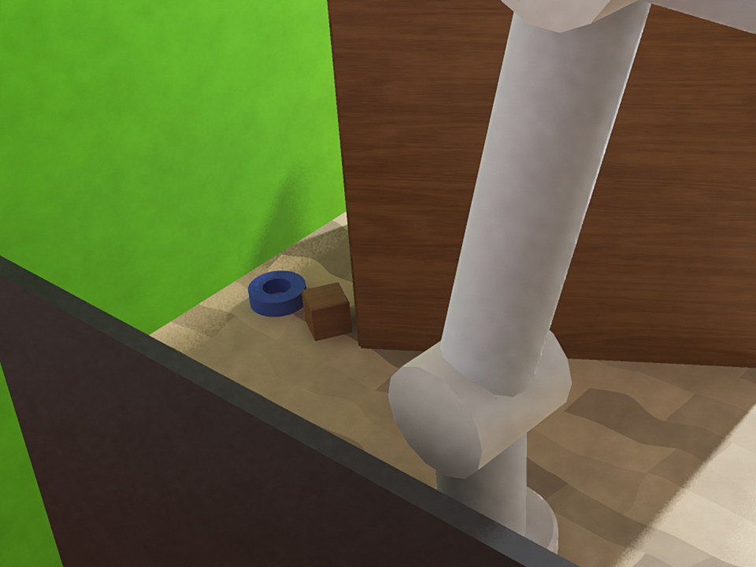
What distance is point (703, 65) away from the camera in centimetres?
99.0

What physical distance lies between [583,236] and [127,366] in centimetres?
44.2

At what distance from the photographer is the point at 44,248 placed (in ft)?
4.75

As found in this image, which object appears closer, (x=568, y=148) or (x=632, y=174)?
(x=568, y=148)

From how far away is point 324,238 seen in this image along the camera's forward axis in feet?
4.63

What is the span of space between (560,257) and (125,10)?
34.05 inches

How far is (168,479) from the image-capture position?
1006 mm

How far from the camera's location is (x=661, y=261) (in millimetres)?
1103

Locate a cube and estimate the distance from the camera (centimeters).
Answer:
(327, 311), 122.1 centimeters

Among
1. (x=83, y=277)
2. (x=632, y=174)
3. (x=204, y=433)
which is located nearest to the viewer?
(x=204, y=433)

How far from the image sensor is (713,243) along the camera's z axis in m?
1.08

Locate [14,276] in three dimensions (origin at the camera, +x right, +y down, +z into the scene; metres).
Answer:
(-0.325, -0.007, 1.039)

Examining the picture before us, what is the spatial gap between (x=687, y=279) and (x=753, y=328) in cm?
8.7

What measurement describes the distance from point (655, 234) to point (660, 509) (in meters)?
0.26

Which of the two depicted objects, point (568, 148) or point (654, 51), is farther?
point (654, 51)

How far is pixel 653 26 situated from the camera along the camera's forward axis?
978 mm

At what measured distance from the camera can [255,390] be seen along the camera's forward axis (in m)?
1.17

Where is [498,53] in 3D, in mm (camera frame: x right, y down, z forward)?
(106, -200, 1014)
